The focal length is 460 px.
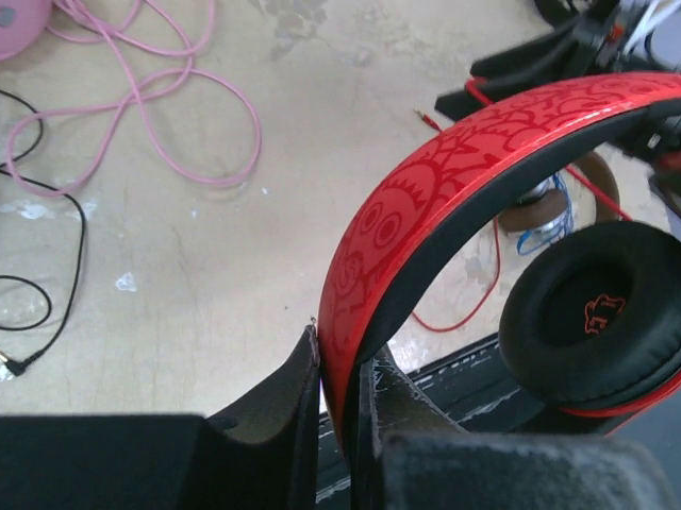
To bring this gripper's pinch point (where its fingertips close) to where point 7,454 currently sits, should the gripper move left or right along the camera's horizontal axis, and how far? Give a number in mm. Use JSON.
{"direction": "left", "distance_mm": 28}

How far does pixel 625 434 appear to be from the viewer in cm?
60.2

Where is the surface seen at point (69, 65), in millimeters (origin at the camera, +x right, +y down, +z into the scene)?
(-236, -166, 419)

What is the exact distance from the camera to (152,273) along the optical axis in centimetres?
42.4

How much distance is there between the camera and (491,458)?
0.103ft

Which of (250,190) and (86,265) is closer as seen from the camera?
(86,265)

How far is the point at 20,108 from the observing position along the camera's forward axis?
1.318 ft

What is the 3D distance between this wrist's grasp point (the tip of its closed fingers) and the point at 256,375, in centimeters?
32.2

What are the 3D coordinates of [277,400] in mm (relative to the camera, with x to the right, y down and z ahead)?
(-12, 27, 87)

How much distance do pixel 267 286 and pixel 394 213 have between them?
14.41 inches

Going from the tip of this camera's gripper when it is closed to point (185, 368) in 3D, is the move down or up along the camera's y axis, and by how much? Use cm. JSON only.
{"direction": "down", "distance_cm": 7.6}

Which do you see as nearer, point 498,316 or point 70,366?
point 70,366

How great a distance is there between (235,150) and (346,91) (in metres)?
0.145

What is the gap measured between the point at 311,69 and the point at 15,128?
0.276 meters

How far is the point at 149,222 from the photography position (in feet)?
1.403

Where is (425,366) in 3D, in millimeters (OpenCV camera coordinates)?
(97, 126, 511)

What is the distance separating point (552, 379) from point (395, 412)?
124 millimetres

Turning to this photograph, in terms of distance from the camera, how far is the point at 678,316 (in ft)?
0.509

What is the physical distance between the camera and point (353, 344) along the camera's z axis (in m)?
0.104

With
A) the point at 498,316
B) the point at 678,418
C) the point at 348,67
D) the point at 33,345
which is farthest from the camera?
the point at 678,418

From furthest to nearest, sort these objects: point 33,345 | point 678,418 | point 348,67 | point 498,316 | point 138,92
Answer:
1. point 678,418
2. point 498,316
3. point 348,67
4. point 138,92
5. point 33,345

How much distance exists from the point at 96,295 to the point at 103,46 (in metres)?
0.226

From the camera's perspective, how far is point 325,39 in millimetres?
512

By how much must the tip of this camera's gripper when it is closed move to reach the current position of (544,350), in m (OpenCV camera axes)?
(0.080, 0.013, 0.035)

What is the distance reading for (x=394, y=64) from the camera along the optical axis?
21.30 inches

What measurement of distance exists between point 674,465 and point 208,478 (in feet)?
2.725

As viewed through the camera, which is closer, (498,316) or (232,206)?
(232,206)
